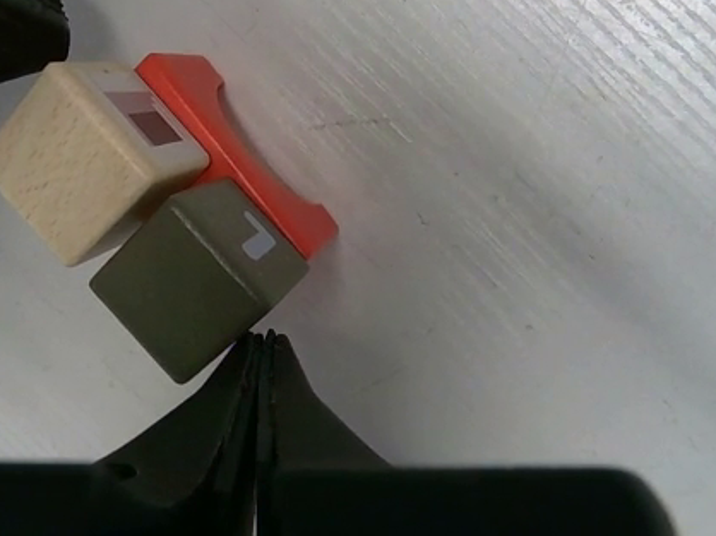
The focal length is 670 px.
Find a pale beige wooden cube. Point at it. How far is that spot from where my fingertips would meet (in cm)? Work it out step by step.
Where the fingertips would meet: pixel (264, 350), depth ≈ 14.9 cm
Pale beige wooden cube: pixel (89, 153), depth ≈ 12.8 cm
Forward = object depth - fingertip depth = 12.8 - 14.9 = -2.1 cm
Right of the fingertips ≈ -3.2 cm
Down from the fingertips ≈ -4.0 cm
Distance = √(forward² + right² + down²) = √((-2.1)² + (-3.2)² + (-4.0)²) = 5.5 cm
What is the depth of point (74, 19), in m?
0.185
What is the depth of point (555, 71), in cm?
15.4
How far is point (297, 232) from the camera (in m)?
0.155
